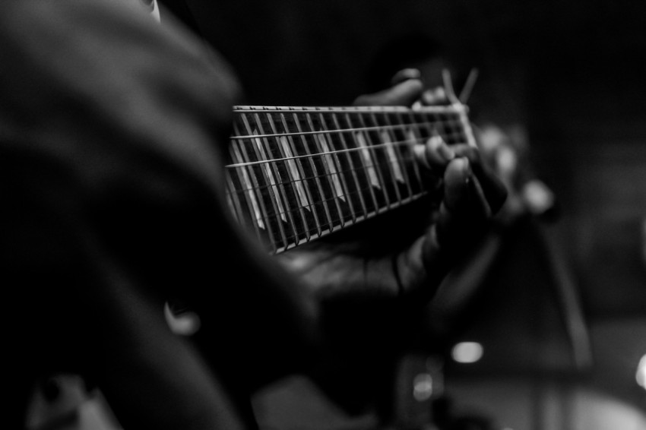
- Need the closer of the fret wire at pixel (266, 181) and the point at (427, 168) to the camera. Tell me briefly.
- Going with the fret wire at pixel (266, 181).
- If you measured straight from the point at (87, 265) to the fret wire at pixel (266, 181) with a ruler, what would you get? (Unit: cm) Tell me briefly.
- Just about 9.8 centimetres.
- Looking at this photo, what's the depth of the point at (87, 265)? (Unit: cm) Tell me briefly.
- Estimated at 29.9 centimetres.
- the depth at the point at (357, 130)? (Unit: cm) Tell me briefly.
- Looks like 45.2 centimetres.
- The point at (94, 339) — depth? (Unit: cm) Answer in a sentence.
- It's 30.4 centimetres away.
